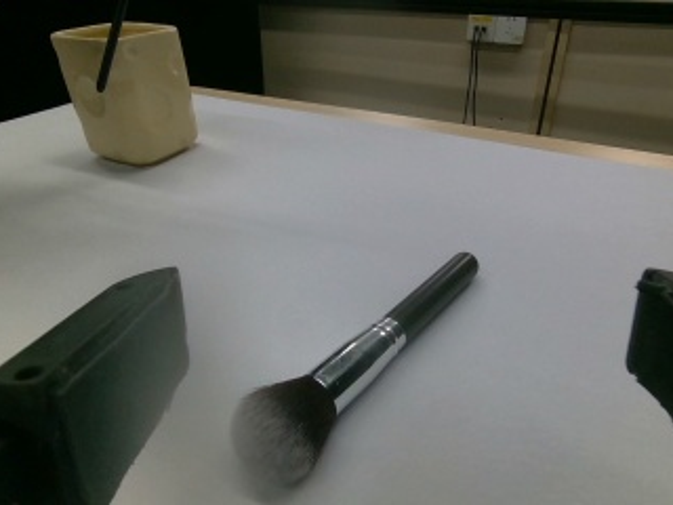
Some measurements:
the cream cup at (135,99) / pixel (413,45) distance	1273 mm
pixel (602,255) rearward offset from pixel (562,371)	74 mm
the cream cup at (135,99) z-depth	392 mm
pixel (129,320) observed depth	71 mm
